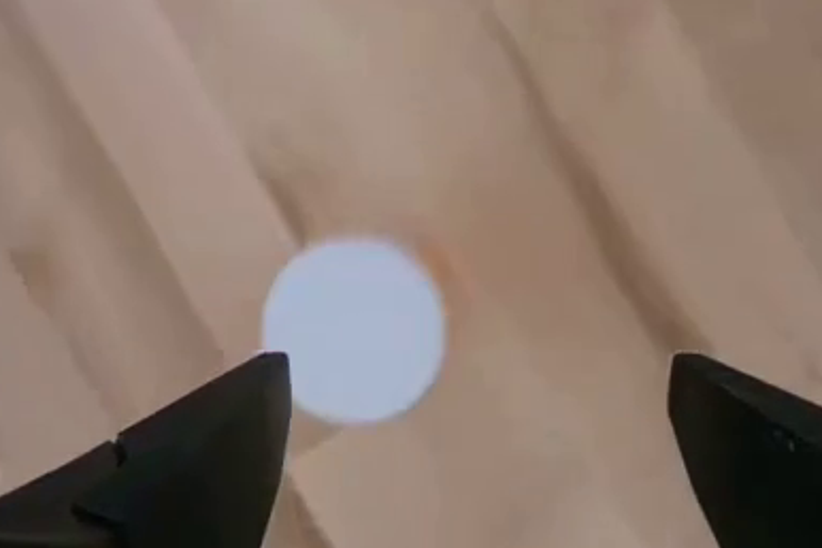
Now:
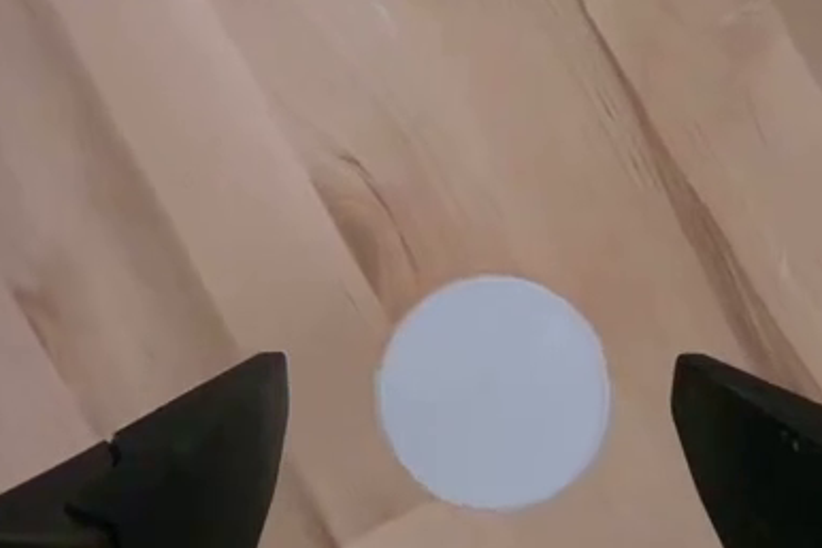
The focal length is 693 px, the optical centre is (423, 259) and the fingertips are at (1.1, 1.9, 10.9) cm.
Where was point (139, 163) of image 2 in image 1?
[104, 142]
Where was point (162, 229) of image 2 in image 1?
[126, 199]
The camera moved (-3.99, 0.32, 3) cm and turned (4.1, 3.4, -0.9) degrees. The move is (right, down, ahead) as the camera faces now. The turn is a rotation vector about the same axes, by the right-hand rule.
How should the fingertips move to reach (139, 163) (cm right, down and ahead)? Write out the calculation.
Match in image 1: (104, 142)
Lens distortion: small
Without the rotation = (104, 142) rotated by (-4.1, -3.4, 0.9) degrees = (58, 184)
Disparity in x = 58 - 139 = -81 px
Pixels from centre = 58 - 423 = -365 px
Depth = (focal length * move right - pixels from centre * move ahead) / disparity = (693 * (-3.99) - (-365) * 3) / (-81) = (-2765.07 - (-1095)) / (-81) = -1670.07 / (-81) = 20.6 cm
Right of the camera = (x - centre x) * depth / focal length = (139 - 423) * 20.6 / 693 = -8.4 cm
Down from the camera = (y - centre y) * depth / focal length = (163 - 259) * 20.6 / 693 = -2.9 cm
From the fingertips = (right, down, depth) - fingertips = (-8.4, -2.9, 20.6) - (1.1, 1.9, 10.9) = (-9.5, -4.8, 9.7) cm
Would the fingertips close on that exact spot? no
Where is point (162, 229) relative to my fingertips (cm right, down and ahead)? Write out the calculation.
Match in image 1: (126, 199)
Lens distortion: small
Without the rotation = (126, 199) rotated by (-4.1, -3.4, 0.9) degrees = (78, 243)
Disparity in x = 78 - 162 = -84 px
Pixels from centre = 78 - 423 = -345 px
Depth = (focal length * move right - pixels from centre * move ahead) / disparity = (693 * (-3.99) - (-345) * 3) / (-84) = (-2765.07 - (-1035)) / (-84) = -1730.07 / (-84) = 20.6 cm
Right of the camera = (x - centre x) * depth / focal length = (162 - 423) * 20.6 / 693 = -7.8 cm
Down from the camera = (y - centre y) * depth / focal length = (229 - 259) * 20.6 / 693 = -0.9 cm
From the fingertips = (right, down, depth) - fingertips = (-7.8, -0.9, 20.6) - (1.1, 1.9, 10.9) = (-8.9, -2.8, 9.7) cm
Would the fingertips close on that exact spot? no
